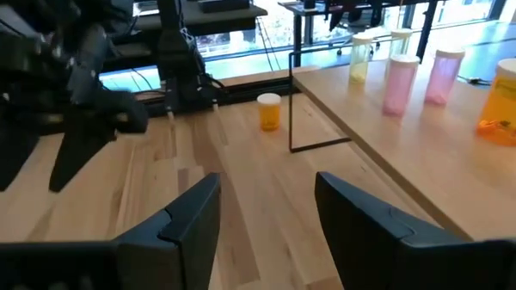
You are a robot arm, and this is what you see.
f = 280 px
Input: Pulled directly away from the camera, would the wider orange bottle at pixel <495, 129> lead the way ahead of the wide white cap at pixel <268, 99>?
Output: no
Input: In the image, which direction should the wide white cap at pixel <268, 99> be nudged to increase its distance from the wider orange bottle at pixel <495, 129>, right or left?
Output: left
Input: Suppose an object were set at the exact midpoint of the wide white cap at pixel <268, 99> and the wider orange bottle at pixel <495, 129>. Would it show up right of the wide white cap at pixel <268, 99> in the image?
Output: yes
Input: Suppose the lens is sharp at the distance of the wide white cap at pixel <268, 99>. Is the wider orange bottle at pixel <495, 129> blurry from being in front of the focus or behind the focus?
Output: in front of the focus
